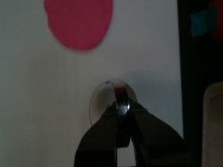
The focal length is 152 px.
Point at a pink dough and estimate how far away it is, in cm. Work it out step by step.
Position in the image: (79, 8)
Opposite edges: (45, 8), (112, 8)
Span in pixels = 112 - 45 = 67 px
Physical span ≈ 8.6 cm
Distance from the camera = focal length × physical span / span in pixels = 152 × 8.6 / 67 = 19.5 cm
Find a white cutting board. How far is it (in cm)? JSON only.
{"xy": [30, 113], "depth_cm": 20.0}
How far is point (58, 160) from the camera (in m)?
0.21
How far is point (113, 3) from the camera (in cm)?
19.4
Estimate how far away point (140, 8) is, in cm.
19.7
